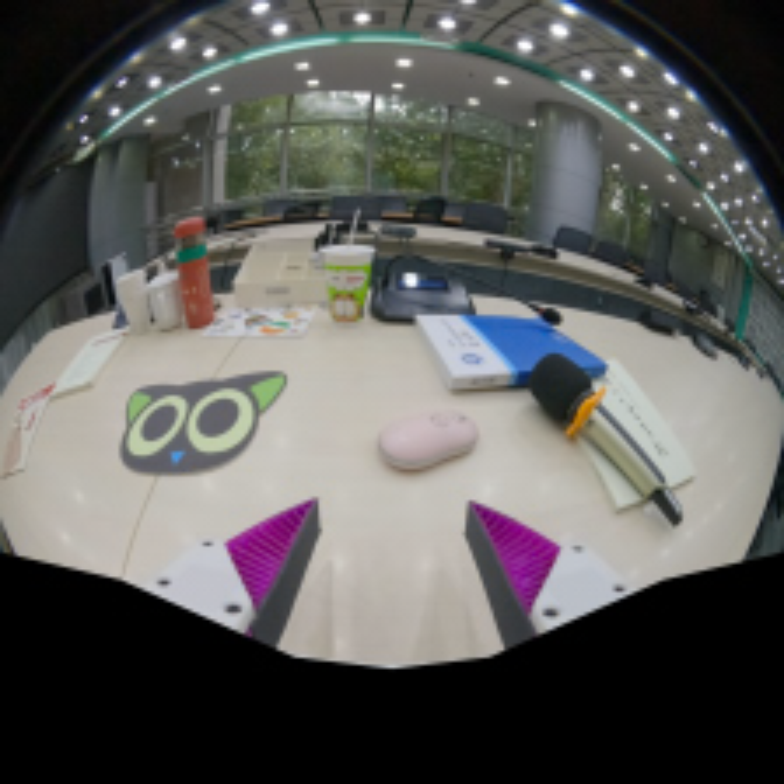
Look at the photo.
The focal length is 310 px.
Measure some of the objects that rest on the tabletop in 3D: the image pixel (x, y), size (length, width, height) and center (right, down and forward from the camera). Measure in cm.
- pink computer mouse: [428, 439]; [9.7, 4.4, 3.0]; [3.5, 5.0, 29.1] cm

